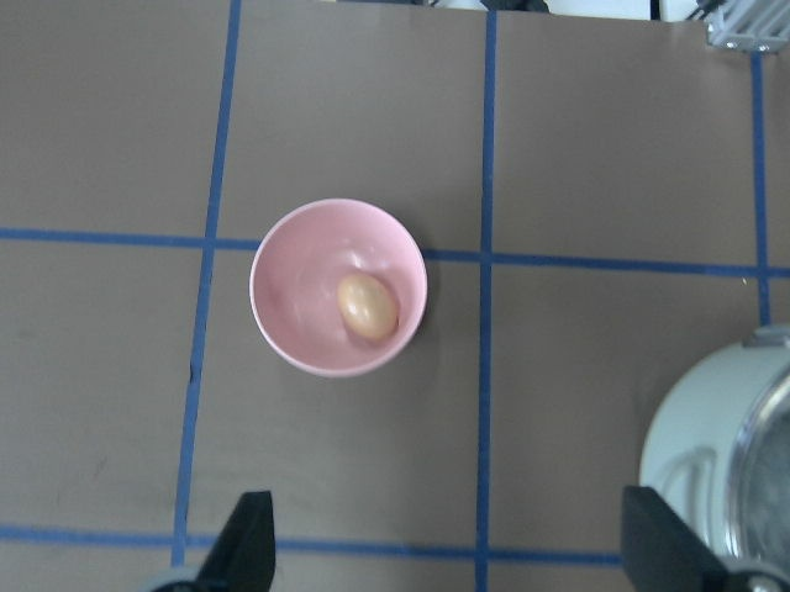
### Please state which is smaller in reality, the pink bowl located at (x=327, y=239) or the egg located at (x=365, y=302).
the egg

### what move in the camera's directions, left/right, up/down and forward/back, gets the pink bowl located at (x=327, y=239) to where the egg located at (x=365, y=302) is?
3.3 centimetres to the right / 5.2 centimetres down / 2.1 centimetres back

